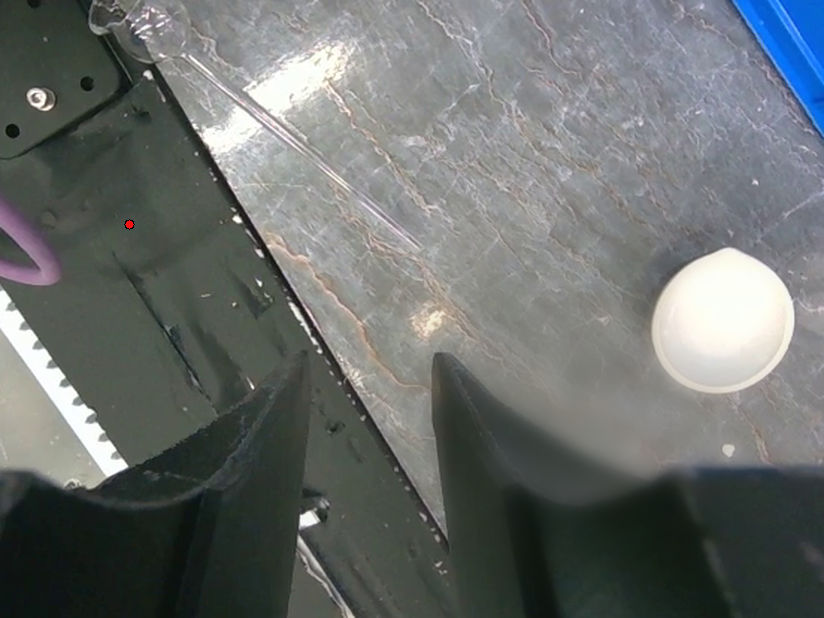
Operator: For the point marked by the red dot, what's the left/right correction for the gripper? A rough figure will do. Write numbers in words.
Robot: left one hundred fourteen millimetres
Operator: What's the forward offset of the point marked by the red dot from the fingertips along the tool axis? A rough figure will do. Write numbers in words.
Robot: one hundred eighteen millimetres
